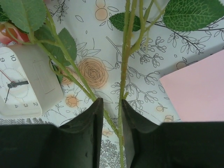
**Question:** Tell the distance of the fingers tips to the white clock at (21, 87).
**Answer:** Around 11.3 centimeters, I'd say.

